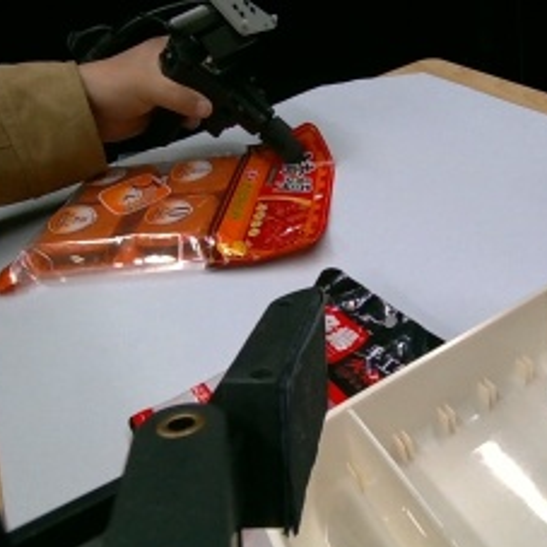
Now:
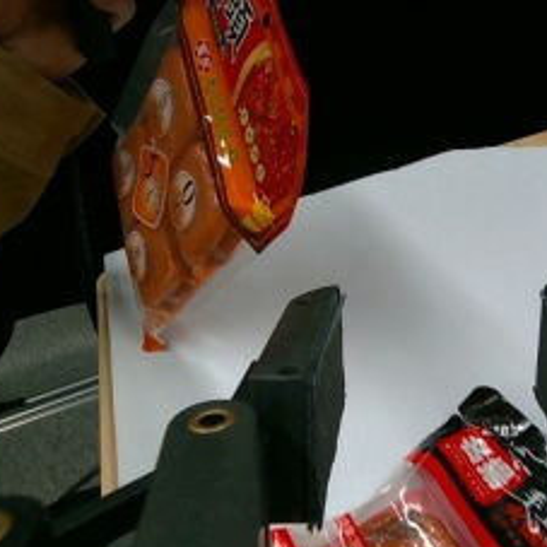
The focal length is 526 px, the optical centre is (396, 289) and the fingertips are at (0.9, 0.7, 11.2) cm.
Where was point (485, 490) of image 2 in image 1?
[332, 352]
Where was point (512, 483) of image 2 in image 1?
[356, 343]
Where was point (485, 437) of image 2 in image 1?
[334, 312]
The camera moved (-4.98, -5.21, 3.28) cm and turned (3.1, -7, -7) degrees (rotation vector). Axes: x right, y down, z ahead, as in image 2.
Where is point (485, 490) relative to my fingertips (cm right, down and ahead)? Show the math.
In image 1: (332, 352)
Lens distortion: small
Corrected for the turn = (332, 352) rotated by (-3.1, 7, 7) degrees = (387, 376)
Parallax in y = 376 - 490 = -114 px
Pixels from centre = 376 - 289 = 87 px
Depth = (focal length · move down - pixels from centre · move ahead) / parallax = (526 · (-5.21) - 87 · 3.28) / (-114) = (-2740.46 - 285.36) / (-114) = -3025.82 / (-114) = 26.5 cm
Right of the camera = (x - centre x) · depth / focal length = (485 - 396) · 26.5 / 526 = 4.5 cm
Down from the camera = (y - centre y) · depth / focal length = (490 - 289) · 26.5 / 526 = 10.1 cm
From the fingertips = (right, down, depth) - fingertips = (4.5, 10.1, 26.5) - (0.9, 0.7, 11.2) = (3.6, 9.4, 15.3) cm
Between the fingers? no
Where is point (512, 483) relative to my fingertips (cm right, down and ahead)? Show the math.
In image 1: (356, 343)
Lens distortion: small
Corrected for the turn = (356, 343) rotated by (-3.1, 7, 7) degrees = (412, 370)
Parallax in y = 370 - 483 = -113 px
Pixels from centre = 370 - 289 = 81 px
Depth = (focal length · move down - pixels from centre · move ahead) / parallax = (526 · (-5.21) - 81 · 3.28) / (-113) = (-2740.46 - 265.68) / (-113) = -3006.14 / (-113) = 26.6 cm
Right of the camera = (x - centre x) · depth / focal length = (512 - 396) · 26.6 / 526 = 5.9 cm
Down from the camera = (y - centre y) · depth / focal length = (483 - 289) · 26.6 / 526 = 9.8 cm
From the fingertips = (right, down, depth) - fingertips = (5.9, 9.8, 26.6) - (0.9, 0.7, 11.2) = (5.0, 9.1, 15.4) cm
Between the fingers? no
